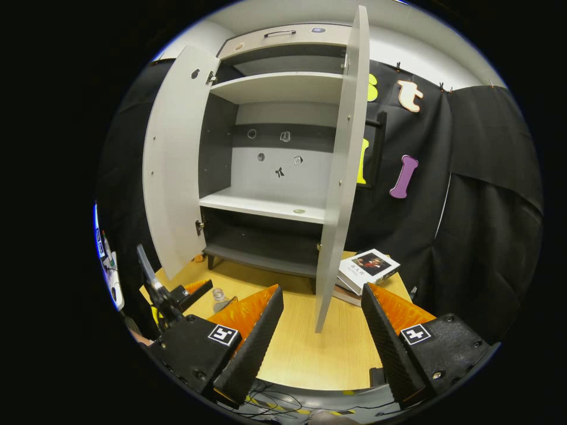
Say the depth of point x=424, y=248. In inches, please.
It's 37.0 in away.

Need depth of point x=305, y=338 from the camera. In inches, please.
Depth: 16.1 in.

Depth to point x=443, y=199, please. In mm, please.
805 mm.

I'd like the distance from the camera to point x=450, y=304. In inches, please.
Looks like 21.4 in.

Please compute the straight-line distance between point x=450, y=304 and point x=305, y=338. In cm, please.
roughly 98.6 cm

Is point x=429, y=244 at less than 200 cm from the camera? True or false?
True

